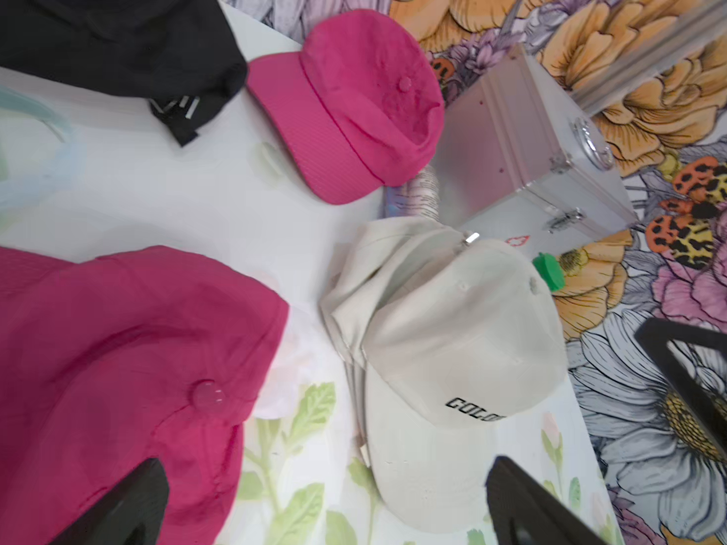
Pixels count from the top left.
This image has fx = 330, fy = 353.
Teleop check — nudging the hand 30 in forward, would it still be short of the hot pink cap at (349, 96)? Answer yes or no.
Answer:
no
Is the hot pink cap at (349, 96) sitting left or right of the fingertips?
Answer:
right
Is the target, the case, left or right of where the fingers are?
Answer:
right
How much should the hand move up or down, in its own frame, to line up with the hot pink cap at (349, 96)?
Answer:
3.9 in up
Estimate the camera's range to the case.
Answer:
approx. 13.9 in
